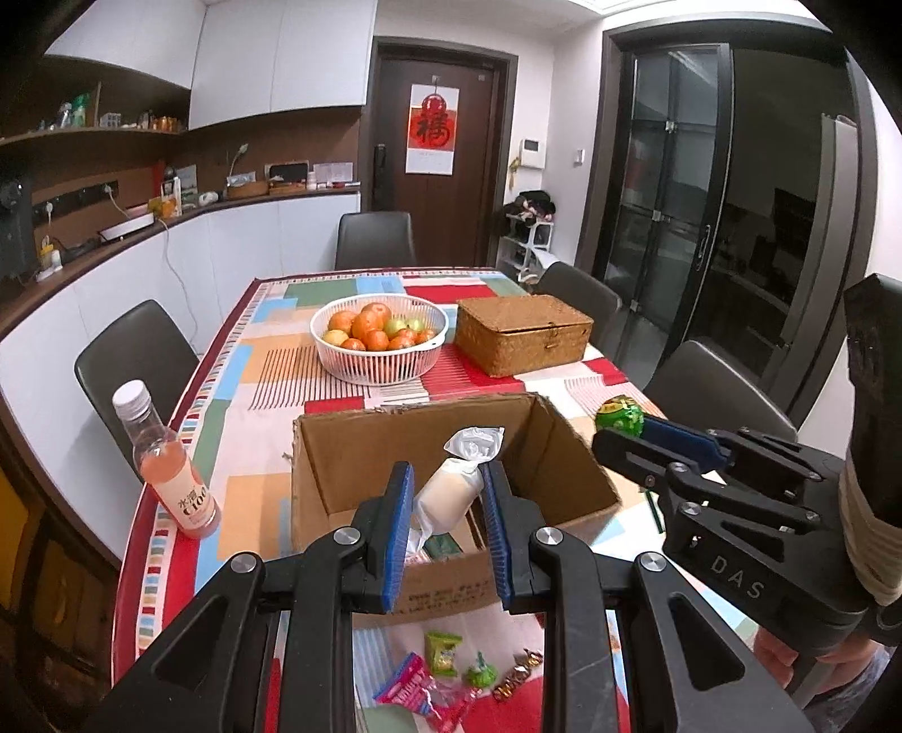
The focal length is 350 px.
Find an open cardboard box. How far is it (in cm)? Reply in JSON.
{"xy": [327, 451], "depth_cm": 30.3}
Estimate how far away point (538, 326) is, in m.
0.608
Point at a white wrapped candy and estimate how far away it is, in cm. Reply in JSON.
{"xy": [451, 491], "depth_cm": 11.4}
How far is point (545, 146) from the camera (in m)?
1.954
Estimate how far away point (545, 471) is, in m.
0.337
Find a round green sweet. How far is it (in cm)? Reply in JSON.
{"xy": [480, 671], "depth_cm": 21.5}
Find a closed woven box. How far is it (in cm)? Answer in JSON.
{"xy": [522, 333], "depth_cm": 59.4}
